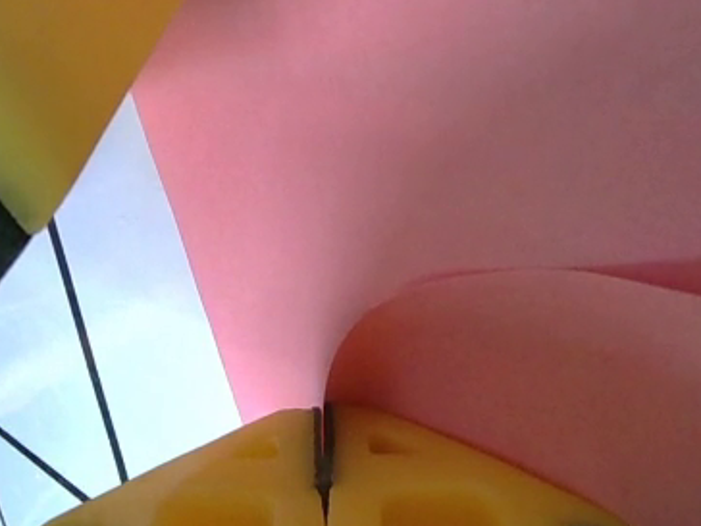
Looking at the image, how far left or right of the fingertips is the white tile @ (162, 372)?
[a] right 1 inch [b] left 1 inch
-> b
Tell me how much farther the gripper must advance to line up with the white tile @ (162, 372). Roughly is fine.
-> 1 inch
